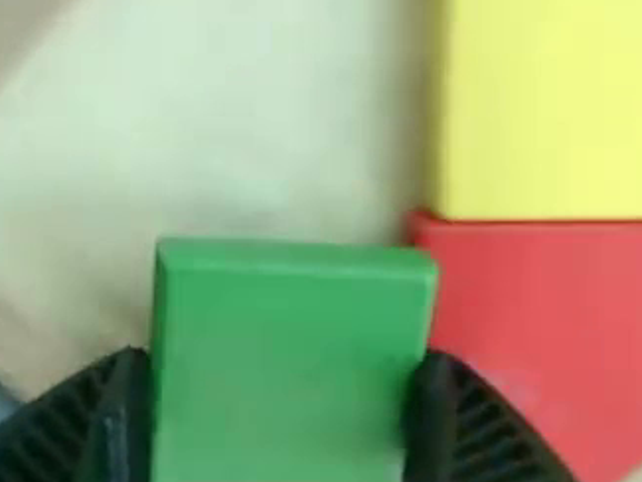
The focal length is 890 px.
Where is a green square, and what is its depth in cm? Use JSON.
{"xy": [293, 358], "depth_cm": 11.1}
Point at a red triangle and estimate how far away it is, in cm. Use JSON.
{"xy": [621, 328], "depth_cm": 12.1}
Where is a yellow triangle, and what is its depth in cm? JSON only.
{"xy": [609, 12], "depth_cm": 11.1}
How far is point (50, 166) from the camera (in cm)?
12.4
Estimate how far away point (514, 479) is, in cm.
9.4
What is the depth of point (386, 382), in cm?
11.2
